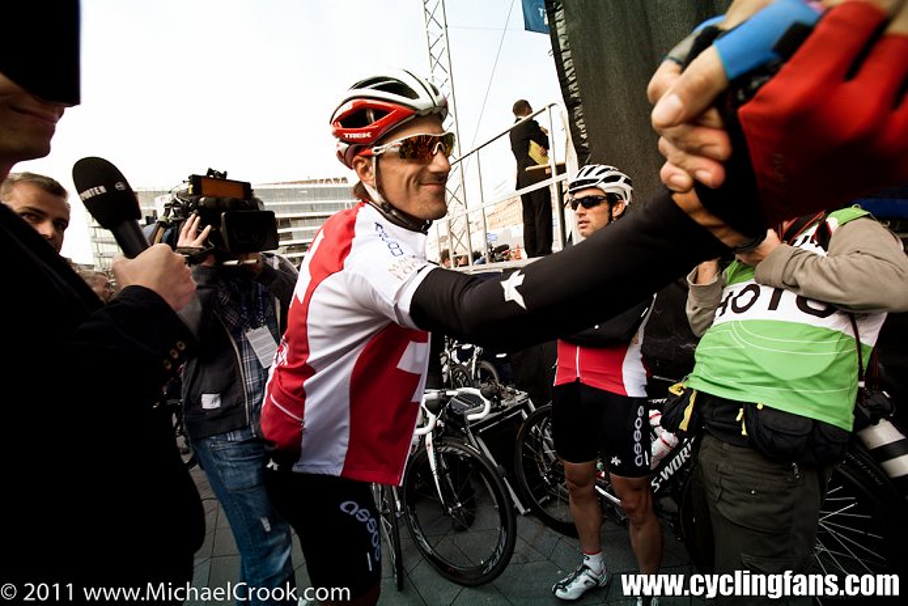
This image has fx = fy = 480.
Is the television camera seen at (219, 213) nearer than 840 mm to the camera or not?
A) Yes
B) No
B) No
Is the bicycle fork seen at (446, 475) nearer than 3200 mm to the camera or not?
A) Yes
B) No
A) Yes
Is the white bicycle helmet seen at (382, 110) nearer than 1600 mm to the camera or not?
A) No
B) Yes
B) Yes
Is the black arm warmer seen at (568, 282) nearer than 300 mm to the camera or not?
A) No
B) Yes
A) No
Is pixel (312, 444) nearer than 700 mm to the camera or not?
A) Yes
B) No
B) No
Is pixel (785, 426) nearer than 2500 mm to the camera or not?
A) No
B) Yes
B) Yes
